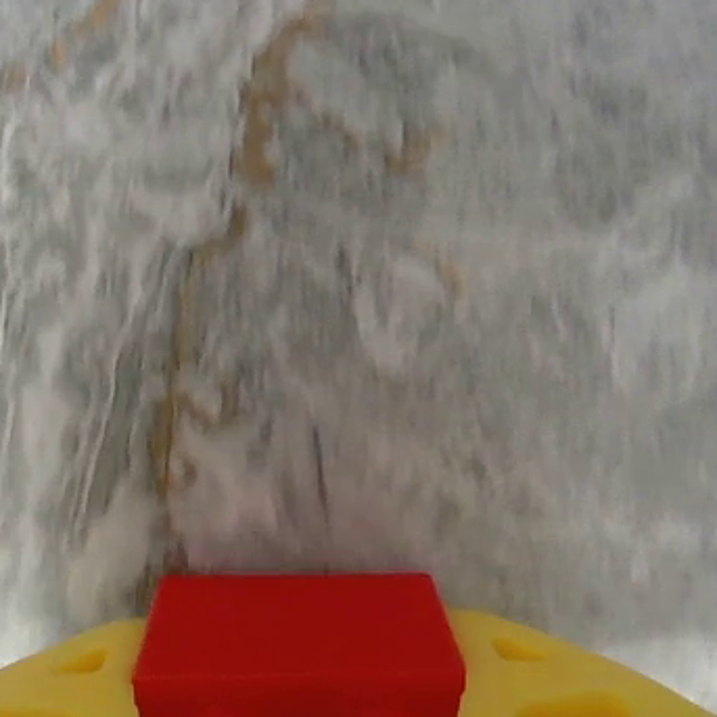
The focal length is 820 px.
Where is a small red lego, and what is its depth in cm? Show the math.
Location: (295, 697)
Endpoints: (141, 713), (456, 713)
Apparent size = 456 - 141 = 315 px
Physical size: about 2.8 cm
Distance from the camera = focal length * physical size / apparent size = 820 * 2.8 / 315 = 7.3 cm
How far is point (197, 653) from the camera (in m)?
0.080
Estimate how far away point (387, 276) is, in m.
0.088
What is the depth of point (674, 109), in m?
0.084
